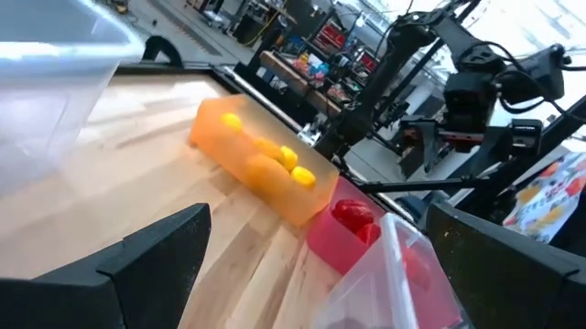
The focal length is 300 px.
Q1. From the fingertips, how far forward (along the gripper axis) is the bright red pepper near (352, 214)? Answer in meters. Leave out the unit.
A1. 0.359

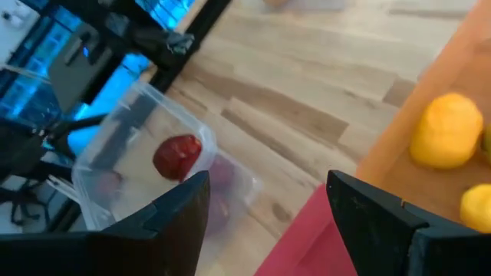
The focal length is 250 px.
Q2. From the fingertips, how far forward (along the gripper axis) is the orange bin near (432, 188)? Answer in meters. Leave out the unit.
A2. 0.129

